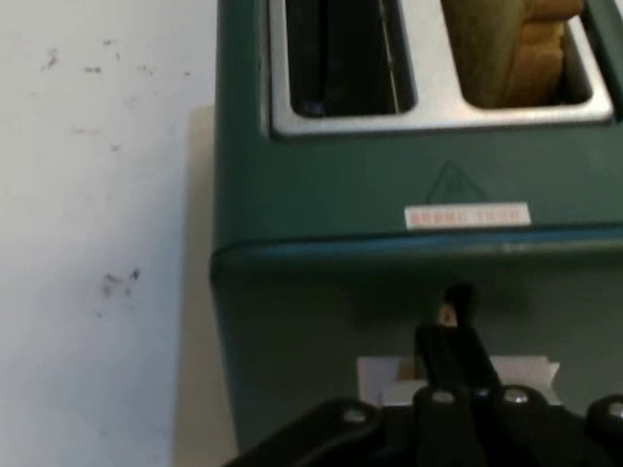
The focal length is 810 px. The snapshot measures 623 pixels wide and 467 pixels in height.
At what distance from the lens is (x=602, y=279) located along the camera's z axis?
20.4 centimetres

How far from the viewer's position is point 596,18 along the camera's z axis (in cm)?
24.4

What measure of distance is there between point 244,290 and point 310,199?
0.092 ft

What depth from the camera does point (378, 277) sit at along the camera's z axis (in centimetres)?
19.9

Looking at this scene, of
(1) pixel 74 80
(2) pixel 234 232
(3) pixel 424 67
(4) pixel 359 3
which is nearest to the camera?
(2) pixel 234 232

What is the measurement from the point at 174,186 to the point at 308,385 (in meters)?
0.21

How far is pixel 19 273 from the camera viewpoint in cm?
39.7

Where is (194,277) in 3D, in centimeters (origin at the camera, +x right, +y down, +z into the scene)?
(-5.7, 2.2, 39.5)

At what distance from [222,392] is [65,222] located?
0.13 m

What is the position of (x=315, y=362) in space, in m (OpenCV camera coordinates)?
(0.001, 0.037, 0.232)

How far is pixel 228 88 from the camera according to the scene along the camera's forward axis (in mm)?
232

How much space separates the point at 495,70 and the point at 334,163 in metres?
0.07

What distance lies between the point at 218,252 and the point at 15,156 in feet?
0.92

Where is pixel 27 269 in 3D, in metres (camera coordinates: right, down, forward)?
(-0.139, 0.018, 0.399)

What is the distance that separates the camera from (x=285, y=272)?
0.20 meters

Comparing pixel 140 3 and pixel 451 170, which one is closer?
pixel 451 170

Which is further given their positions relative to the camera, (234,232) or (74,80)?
(74,80)

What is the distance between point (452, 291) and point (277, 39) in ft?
0.30

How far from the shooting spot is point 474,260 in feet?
0.64

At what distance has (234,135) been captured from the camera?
219mm

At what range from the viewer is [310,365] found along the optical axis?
23.3cm

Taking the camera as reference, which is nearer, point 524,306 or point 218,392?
point 524,306

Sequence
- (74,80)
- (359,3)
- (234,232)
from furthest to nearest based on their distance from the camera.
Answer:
(74,80) > (359,3) > (234,232)
